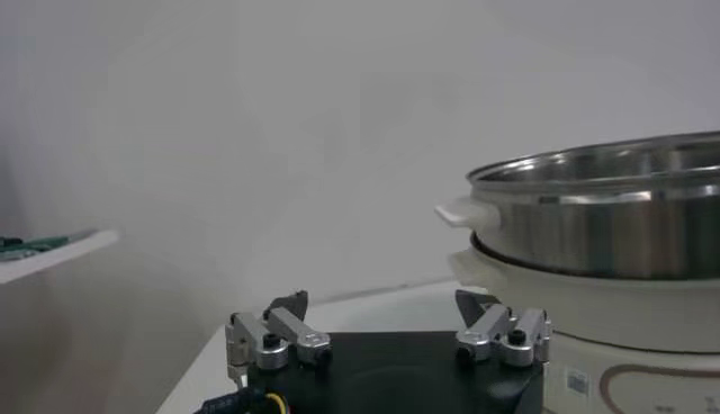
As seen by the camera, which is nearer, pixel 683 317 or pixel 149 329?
pixel 683 317

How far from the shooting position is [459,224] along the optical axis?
0.349 metres

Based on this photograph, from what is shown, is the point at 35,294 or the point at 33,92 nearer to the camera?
the point at 33,92

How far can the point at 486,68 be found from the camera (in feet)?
2.092

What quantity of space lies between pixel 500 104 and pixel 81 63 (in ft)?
2.350

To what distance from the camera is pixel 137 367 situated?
70.3cm

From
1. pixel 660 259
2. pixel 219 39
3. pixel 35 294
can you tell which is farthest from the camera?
pixel 35 294

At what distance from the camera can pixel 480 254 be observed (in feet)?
1.222

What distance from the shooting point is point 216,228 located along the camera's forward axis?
2.193ft

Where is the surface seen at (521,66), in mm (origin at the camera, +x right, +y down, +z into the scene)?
(275, -250, 639)

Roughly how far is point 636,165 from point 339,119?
44.0cm

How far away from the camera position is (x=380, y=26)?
2.034 ft

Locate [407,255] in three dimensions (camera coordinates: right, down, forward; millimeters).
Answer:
(82, 84, 689)

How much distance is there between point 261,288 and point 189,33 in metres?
0.458

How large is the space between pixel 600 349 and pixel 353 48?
54.9cm

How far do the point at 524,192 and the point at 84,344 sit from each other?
811 millimetres

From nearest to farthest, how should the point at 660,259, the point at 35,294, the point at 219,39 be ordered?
the point at 660,259
the point at 219,39
the point at 35,294

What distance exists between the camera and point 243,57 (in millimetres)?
621

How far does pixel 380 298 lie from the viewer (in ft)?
2.168

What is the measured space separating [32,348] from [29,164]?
344 millimetres

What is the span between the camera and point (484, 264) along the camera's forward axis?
0.367 m

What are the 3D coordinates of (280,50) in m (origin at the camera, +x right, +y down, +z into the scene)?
(-0.140, -0.270, 0.621)
